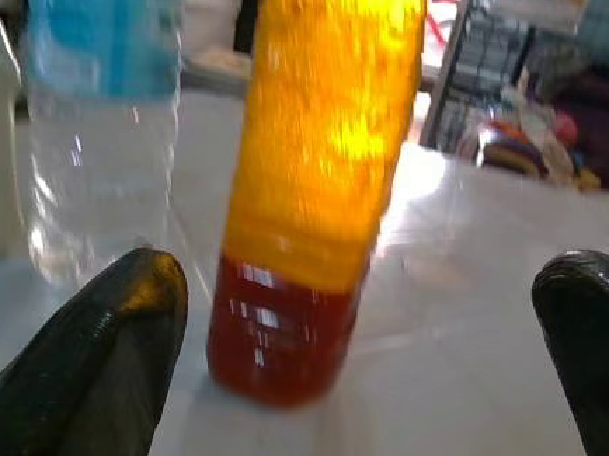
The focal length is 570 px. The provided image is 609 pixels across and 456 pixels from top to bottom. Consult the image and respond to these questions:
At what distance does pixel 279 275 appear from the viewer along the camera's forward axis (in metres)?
0.21

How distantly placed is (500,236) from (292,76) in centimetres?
35.5

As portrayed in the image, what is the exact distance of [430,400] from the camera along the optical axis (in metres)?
0.26

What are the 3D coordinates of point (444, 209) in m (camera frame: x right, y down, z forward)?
(0.130, -0.017, 0.528)

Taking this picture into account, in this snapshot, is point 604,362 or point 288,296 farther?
point 288,296

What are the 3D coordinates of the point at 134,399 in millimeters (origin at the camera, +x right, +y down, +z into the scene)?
(-22, 22, 75)

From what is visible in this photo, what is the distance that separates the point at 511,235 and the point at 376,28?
365 mm

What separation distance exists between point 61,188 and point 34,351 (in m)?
0.21

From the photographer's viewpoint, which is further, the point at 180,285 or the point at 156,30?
the point at 156,30

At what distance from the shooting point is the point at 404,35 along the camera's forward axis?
180 millimetres

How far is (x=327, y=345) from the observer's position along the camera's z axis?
8.48 inches

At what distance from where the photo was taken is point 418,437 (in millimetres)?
232

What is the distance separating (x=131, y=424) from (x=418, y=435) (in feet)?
0.60

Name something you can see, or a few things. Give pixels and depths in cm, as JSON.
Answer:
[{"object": "orange bottle", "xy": [313, 156], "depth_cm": 18.9}]

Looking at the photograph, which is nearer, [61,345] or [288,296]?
[61,345]

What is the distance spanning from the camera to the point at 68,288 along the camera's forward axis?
26.9 cm

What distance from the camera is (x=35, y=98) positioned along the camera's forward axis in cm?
24.6

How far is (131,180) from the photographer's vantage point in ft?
0.83
